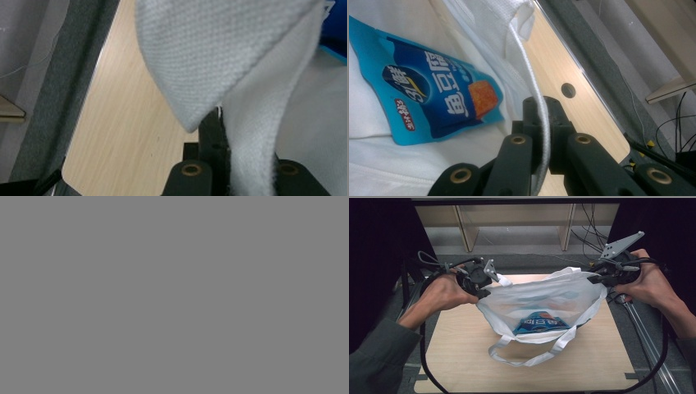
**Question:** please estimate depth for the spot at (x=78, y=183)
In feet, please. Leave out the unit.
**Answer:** 1.9

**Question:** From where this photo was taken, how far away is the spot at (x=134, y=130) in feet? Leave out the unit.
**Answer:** 1.7

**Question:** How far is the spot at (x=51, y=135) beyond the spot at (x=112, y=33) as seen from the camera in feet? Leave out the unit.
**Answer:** 4.1

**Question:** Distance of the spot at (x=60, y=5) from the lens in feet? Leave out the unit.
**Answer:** 6.3

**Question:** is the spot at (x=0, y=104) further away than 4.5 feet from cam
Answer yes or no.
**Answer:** Yes

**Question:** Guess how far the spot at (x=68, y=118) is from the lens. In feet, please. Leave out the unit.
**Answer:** 5.8

